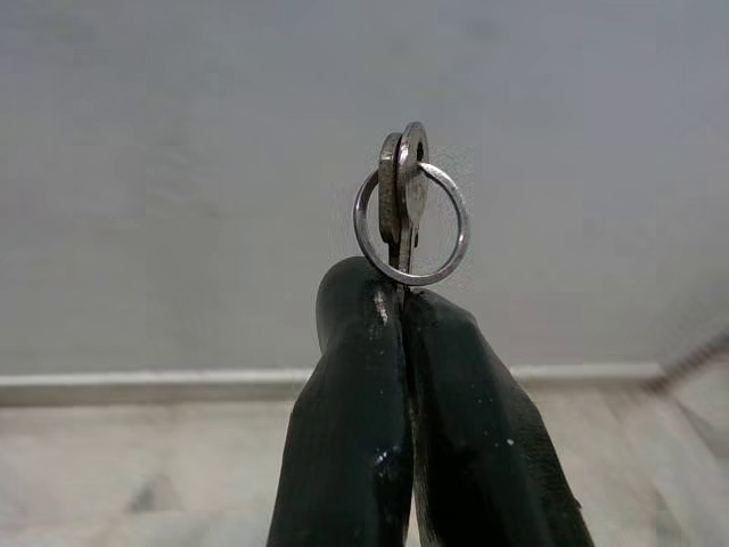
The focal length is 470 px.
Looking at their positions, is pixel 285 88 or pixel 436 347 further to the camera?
pixel 285 88

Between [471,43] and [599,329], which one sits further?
[599,329]

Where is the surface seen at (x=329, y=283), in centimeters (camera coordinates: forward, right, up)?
(9.0, -0.7, -0.2)

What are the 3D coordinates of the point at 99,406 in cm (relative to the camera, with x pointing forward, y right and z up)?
(79.8, -46.8, -23.1)

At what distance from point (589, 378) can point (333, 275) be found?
0.986 m

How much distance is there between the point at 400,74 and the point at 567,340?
2.013 ft

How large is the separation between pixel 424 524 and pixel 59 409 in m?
0.940

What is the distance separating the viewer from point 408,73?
15.07 inches

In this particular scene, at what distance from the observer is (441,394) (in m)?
0.063

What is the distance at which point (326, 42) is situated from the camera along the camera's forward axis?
13.94 inches

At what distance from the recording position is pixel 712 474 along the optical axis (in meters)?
0.966

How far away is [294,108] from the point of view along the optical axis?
1.298 ft

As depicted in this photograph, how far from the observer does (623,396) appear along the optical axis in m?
1.017

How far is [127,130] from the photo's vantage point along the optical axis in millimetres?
391

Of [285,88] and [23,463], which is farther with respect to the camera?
[23,463]

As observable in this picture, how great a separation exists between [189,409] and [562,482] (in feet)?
2.791

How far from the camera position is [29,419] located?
79.5 centimetres

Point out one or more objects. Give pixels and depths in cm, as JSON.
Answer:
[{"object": "small silver metal keys", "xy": [404, 204], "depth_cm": 8.6}]
